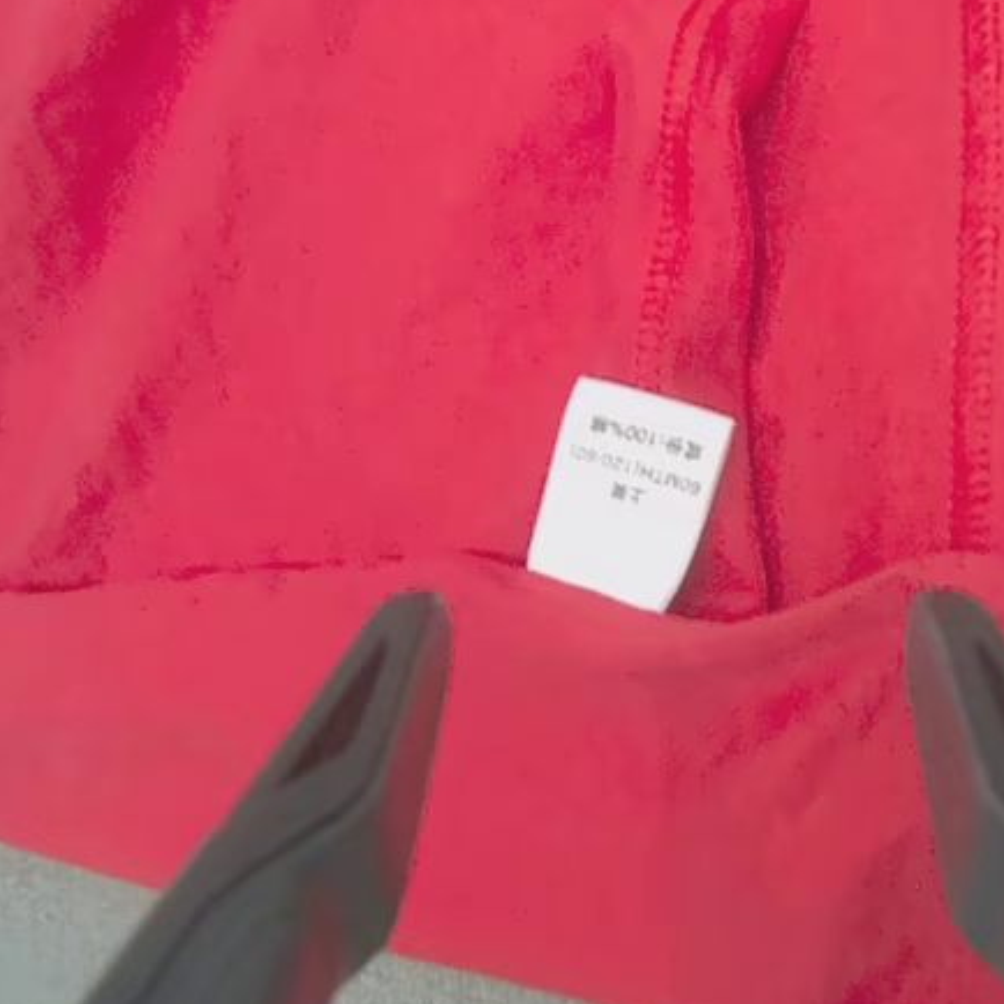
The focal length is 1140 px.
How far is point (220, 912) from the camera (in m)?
0.071
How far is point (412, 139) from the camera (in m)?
0.201
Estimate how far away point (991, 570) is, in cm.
15.6
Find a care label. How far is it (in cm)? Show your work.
Position in the image: (628, 493)
Edges: (598, 593), (657, 395)
Apparent size = sqrt((657 - 598)^2 + (593 - 395)^2) = 207 px
Real size ≈ 3.1 cm
Depth = focal length * real size / apparent size = 1140 * 3.1 / 207 = 17.1 cm
